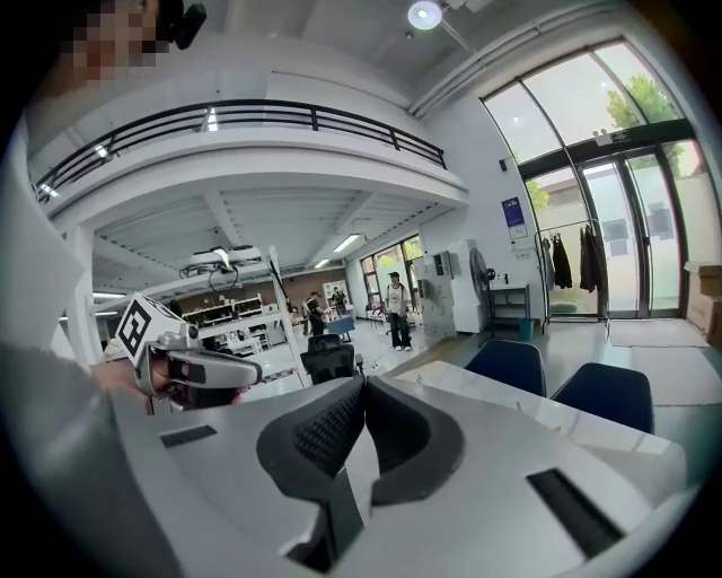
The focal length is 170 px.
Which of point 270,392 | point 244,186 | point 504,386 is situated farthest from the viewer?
point 270,392

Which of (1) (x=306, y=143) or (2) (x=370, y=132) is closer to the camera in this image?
(1) (x=306, y=143)

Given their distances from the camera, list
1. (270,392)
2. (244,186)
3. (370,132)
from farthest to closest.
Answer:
(370,132) → (270,392) → (244,186)

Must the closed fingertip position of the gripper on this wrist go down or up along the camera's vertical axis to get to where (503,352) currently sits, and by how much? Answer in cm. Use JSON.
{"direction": "down", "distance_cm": 29.6}

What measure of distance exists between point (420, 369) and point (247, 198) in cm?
293.0

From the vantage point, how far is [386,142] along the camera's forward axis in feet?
8.061

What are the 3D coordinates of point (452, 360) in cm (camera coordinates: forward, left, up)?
(260.0, -150.8, -117.4)

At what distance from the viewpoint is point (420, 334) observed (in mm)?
4673

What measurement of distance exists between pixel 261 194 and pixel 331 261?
160.90 inches

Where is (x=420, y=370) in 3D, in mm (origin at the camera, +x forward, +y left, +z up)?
(952, -338, -479)

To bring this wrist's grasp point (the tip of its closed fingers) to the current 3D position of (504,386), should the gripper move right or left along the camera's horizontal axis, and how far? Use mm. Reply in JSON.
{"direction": "right", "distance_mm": 657}

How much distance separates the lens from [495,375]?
2.479 ft

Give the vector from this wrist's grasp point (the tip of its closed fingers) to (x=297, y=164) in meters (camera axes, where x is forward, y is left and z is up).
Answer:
(1.370, 0.695, 1.390)

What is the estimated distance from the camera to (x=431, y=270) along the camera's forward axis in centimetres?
396.7

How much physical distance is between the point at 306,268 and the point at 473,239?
5156 mm

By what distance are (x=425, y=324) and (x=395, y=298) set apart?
1.327 metres

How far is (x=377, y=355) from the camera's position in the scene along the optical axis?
4078 millimetres

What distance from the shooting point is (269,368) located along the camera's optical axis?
1.416 metres

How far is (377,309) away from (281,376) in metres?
4.213

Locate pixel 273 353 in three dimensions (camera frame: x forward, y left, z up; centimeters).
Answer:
(180.1, 106.5, -73.0)

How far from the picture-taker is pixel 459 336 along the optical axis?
11.551ft

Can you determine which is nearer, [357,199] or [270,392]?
[270,392]

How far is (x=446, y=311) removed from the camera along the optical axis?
12.498 feet

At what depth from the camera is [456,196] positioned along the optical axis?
2.995 metres

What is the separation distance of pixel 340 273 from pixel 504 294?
5116 millimetres

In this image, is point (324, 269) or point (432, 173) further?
point (324, 269)

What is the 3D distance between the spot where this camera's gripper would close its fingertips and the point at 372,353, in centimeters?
439.1
